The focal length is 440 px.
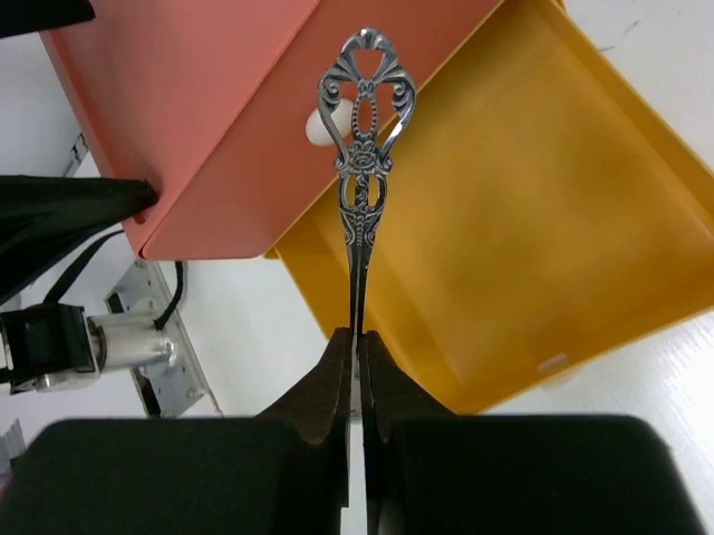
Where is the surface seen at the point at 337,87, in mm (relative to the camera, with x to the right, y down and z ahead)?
(-6, -39, 92)

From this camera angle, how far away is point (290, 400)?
8.6 cm

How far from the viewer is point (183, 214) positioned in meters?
0.17

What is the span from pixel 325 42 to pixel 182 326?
451 millimetres

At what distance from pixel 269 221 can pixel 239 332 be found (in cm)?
29.2

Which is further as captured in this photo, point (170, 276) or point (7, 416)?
point (7, 416)

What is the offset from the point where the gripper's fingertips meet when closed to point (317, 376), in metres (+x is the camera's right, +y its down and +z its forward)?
(-0.008, 0.002, -0.049)

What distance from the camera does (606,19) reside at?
27.6 cm

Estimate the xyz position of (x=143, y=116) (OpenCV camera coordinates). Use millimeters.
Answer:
(-92, -65, 180)

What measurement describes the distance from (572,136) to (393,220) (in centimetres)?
11.8

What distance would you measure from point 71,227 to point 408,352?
0.20 metres

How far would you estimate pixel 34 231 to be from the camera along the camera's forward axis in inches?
5.88

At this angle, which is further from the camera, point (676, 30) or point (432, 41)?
point (676, 30)

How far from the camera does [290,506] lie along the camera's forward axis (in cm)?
3.7

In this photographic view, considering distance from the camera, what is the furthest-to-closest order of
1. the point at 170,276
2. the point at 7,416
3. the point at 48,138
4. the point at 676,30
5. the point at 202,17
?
the point at 7,416, the point at 48,138, the point at 170,276, the point at 676,30, the point at 202,17

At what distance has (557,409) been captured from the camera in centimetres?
29.8

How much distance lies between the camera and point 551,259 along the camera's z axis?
246 mm

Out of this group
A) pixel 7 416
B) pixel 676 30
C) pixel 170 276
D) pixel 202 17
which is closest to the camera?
pixel 202 17

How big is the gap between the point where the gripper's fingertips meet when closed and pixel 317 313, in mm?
98

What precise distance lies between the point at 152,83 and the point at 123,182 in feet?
0.15

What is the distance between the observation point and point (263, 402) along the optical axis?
1.484 feet

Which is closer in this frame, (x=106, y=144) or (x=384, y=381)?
(x=384, y=381)

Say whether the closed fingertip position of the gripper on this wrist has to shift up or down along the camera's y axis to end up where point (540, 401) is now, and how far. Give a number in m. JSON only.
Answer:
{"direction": "down", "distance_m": 0.068}

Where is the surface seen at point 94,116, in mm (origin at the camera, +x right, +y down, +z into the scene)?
(-124, -72, 199)

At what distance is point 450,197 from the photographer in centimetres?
27.7

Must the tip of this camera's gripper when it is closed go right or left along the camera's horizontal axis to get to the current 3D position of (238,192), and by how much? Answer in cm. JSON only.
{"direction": "left", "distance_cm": 4.9}

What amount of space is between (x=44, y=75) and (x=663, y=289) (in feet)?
2.33
